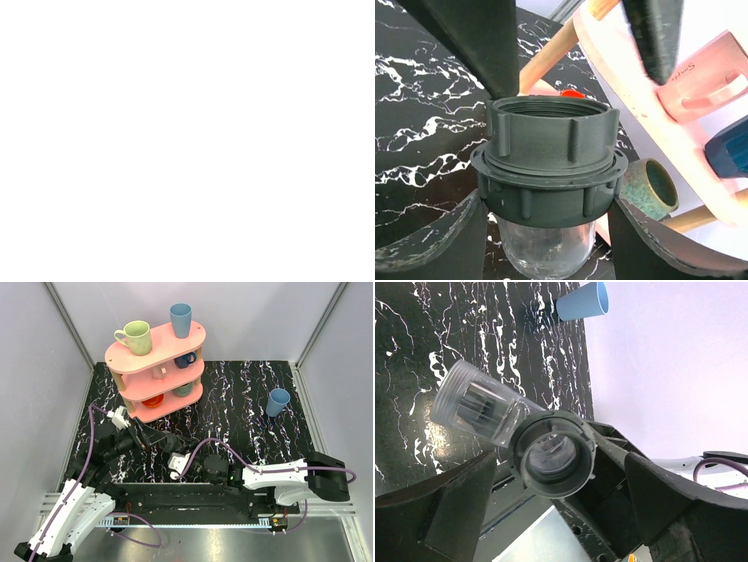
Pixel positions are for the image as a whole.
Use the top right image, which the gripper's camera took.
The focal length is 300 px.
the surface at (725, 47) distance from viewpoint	362 millimeters.
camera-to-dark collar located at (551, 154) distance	109 millimeters.
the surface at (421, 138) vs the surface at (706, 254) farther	The surface at (421, 138).
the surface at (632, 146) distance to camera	769 millimeters.
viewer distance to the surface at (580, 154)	112 millimeters.
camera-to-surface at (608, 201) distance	123 millimeters.
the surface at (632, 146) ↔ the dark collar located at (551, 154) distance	685 millimeters.
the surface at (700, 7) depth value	661 millimeters.
